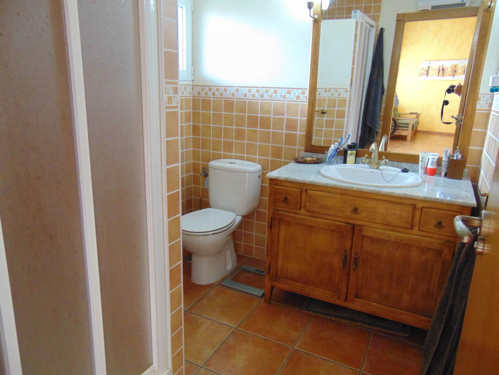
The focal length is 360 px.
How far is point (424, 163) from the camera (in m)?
2.104
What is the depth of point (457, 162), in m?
1.996
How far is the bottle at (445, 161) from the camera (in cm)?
206.7
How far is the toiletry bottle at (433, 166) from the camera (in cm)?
210.5
